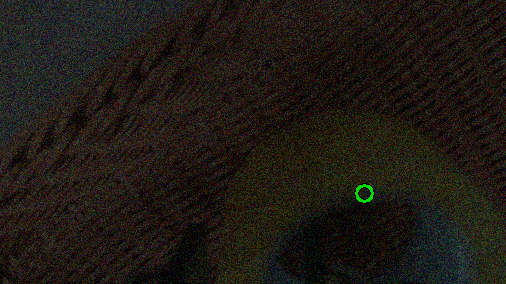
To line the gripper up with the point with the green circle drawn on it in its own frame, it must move 3 cm up.
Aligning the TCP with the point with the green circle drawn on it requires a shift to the right.
